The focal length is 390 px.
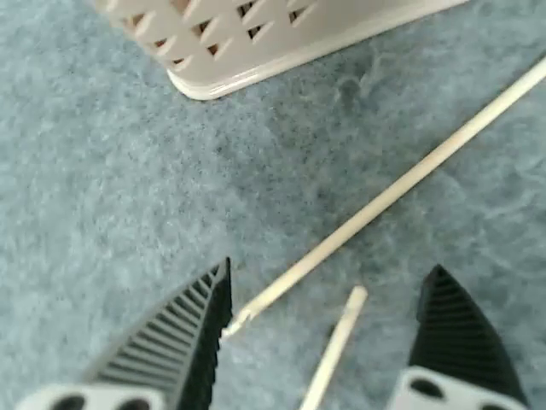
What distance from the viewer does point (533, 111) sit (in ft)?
0.43

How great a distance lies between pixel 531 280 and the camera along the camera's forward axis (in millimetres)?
139

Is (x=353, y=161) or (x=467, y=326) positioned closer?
(x=467, y=326)

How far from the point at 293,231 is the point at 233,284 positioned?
3.2 cm

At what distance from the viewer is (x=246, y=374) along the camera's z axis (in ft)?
0.50

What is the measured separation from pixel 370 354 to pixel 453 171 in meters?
0.07

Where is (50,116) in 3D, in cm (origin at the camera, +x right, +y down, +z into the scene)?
(-8.9, -3.5, 16.2)

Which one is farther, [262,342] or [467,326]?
[262,342]

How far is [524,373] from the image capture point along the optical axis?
14.1cm

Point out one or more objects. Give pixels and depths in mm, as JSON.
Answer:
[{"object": "long chopstick", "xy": [392, 193], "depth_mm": 139}]

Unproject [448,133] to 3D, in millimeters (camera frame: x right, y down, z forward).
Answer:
(65, -24, 139)

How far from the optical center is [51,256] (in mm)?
161

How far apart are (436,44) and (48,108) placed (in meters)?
0.15

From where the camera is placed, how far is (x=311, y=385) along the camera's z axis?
5.98 inches

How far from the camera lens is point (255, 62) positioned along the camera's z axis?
0.477ft

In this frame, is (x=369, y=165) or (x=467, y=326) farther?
(x=369, y=165)

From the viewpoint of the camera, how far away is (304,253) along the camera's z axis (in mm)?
150

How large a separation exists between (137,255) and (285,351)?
70 millimetres
